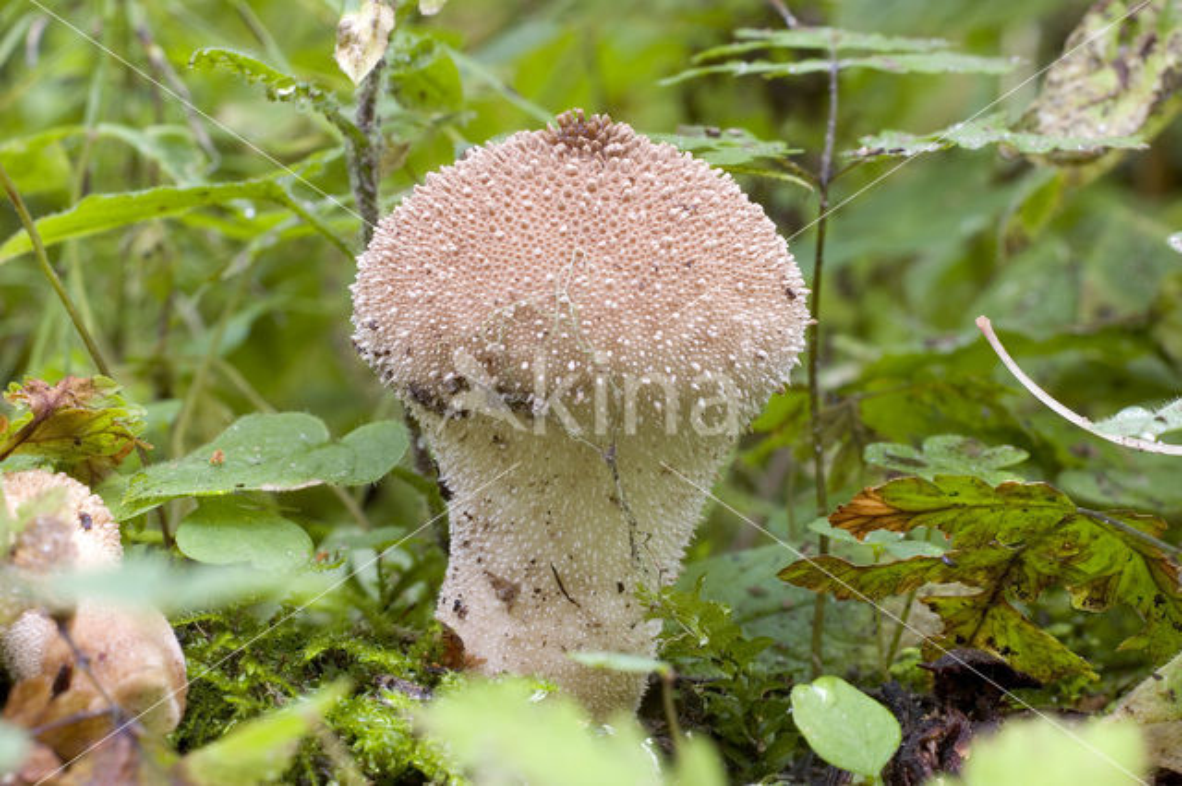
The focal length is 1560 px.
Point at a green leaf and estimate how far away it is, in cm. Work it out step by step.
Location: (854, 63)
Opposite edges: (662, 82), (1013, 63)
Span in the image = √((1013 - 662)² + (82 - 63)²) = 352 px
Real span ≈ 4.6 cm
Depth = focal length · real span / span in the image = 1560 · 4.6 / 352 = 20.4 cm
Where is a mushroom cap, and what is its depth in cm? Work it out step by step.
Location: (578, 273)
Opposite edges: (361, 273), (800, 277)
Span in the image = √((800 - 361)² + (277 - 273)²) = 439 px
Real span ≈ 4.5 cm
Depth = focal length · real span / span in the image = 1560 · 4.5 / 439 = 16.0 cm
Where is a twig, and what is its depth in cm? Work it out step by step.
Location: (815, 351)
Opposite edges: (815, 672), (832, 47)
Span in the image = √((832 - 815)² + (672 - 47)²) = 625 px
Real span ≈ 7.6 cm
Depth = focal length · real span / span in the image = 1560 · 7.6 / 625 = 19.0 cm
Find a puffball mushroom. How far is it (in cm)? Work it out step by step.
Location: (575, 377)
Opposite edges: (553, 676), (597, 117)
Span in the image = √((597 - 553)² + (676 - 117)²) = 561 px
Real span ≈ 5.8 cm
Depth = focal length · real span / span in the image = 1560 · 5.8 / 561 = 16.1 cm
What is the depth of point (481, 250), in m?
0.157
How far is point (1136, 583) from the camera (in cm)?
16.8
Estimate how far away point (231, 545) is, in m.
0.168
